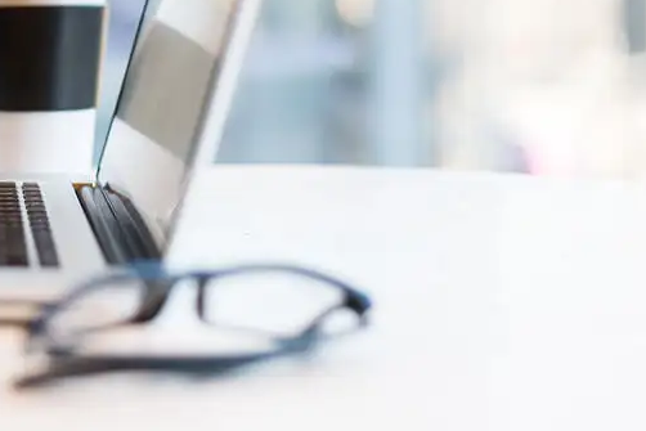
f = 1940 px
Question: Work out how far the eyeglasses near <210, 341> is from the camera's viewpoint. Use a full sentence.
Answer: Measured from the camera, the eyeglasses near <210, 341> is 72.1 centimetres away.

Question: Please estimate the real-world length of the eyeglasses near <210, 341>, taking its longest visible dimension. Use a full sentence.
Answer: Based on the photo, the length of the eyeglasses near <210, 341> is estimated at 12.6 centimetres.

